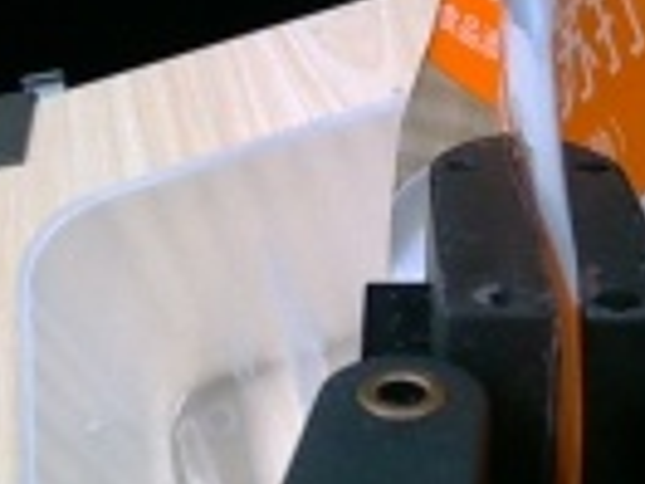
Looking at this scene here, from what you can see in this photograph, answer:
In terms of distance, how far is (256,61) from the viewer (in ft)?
1.565

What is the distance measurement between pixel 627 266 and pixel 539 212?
0.034 feet

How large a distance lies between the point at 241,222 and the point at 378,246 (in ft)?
0.154

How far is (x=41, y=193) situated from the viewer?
1.486 feet

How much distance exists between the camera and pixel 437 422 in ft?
0.225

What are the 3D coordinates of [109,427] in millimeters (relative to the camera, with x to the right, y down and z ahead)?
(-62, 54, 325)

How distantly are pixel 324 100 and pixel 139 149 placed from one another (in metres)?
0.081

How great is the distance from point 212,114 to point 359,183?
0.151m

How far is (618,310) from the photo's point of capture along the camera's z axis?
0.075 metres

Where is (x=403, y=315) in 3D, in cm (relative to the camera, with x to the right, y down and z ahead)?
(0.7, 0.6, 9.2)

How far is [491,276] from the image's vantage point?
3.20 inches

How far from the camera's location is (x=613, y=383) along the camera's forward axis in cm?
7.5

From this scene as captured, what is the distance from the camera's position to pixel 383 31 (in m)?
0.472

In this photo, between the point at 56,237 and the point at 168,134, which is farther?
the point at 168,134

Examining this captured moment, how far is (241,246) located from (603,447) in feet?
0.865

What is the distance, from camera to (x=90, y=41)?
3.411 ft

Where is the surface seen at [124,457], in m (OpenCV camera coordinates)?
(-0.059, 0.064, 0.334)

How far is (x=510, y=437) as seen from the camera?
7.9cm

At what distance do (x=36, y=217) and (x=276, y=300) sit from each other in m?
0.138

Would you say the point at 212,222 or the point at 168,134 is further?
the point at 168,134
